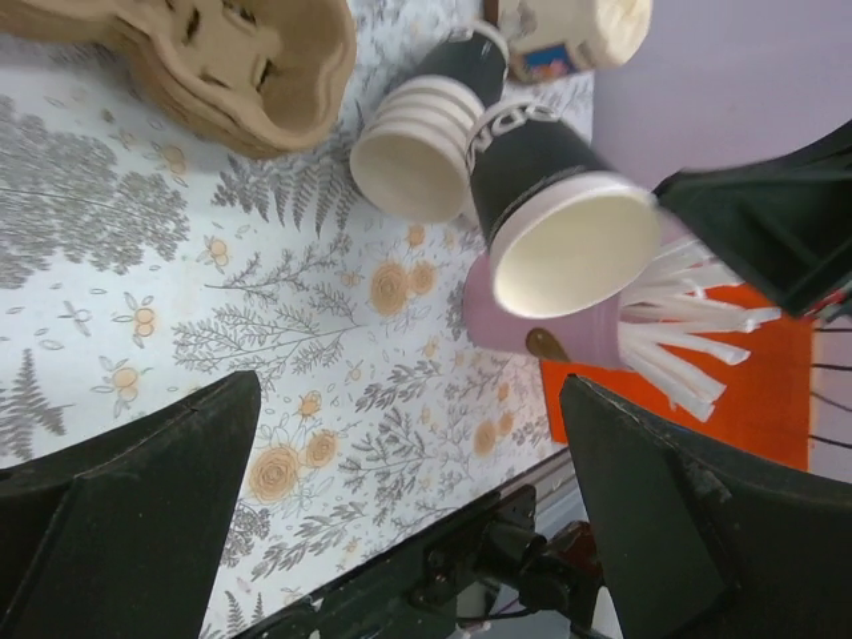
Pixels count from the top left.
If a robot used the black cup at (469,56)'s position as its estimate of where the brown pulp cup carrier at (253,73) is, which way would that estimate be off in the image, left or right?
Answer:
Right.
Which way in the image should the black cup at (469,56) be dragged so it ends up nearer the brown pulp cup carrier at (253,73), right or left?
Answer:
Left.
